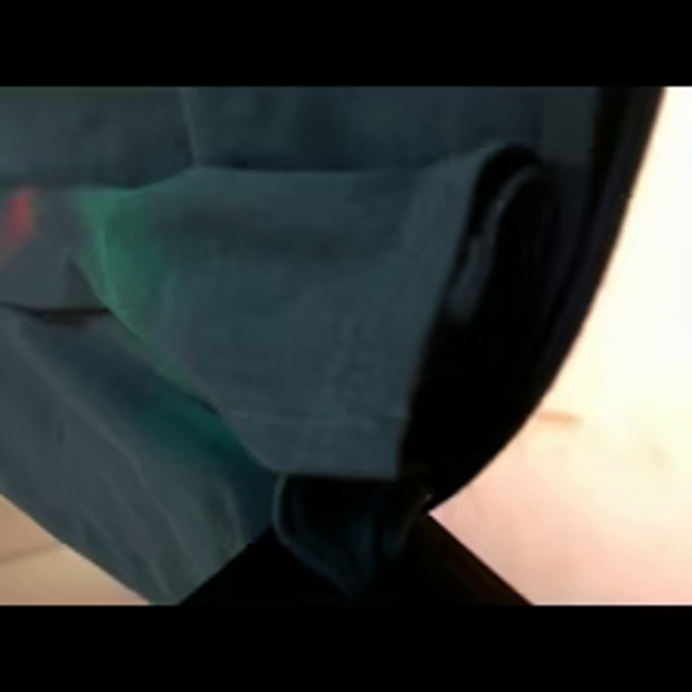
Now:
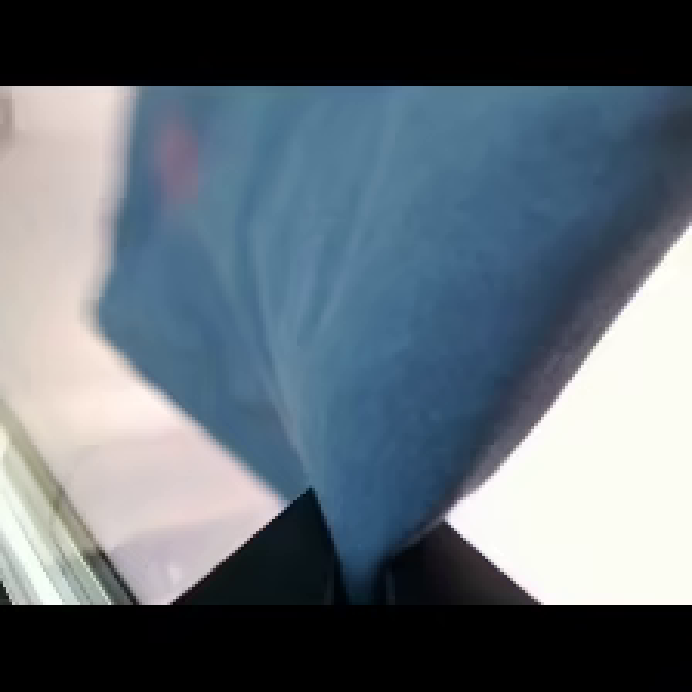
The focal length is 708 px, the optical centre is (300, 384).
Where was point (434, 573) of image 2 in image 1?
on the gripper
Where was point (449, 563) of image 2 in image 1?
on the gripper
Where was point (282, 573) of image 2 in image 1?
on the gripper
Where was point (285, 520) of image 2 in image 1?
on the gripper
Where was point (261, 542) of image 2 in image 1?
on the gripper
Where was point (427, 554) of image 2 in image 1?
on the gripper
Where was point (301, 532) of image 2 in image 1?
on the gripper
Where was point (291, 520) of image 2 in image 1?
on the gripper
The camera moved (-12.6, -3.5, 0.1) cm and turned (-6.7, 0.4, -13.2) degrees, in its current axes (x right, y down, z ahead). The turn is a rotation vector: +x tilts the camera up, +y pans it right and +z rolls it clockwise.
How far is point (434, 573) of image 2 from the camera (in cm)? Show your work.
Match in image 1: it moves with the camera, so can't triangulate
Depth ≈ 11.3 cm
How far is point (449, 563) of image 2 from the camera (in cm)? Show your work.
Match in image 1: it moves with the camera, so can't triangulate
Depth ≈ 11.6 cm
